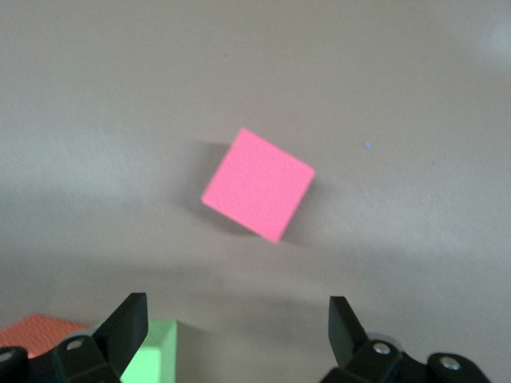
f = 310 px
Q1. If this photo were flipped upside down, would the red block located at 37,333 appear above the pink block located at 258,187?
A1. yes

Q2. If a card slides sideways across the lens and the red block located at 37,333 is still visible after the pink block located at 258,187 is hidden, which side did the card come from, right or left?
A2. right

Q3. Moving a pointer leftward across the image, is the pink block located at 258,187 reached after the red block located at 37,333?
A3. no

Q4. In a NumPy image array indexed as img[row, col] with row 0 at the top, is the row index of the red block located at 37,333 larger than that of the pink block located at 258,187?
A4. yes

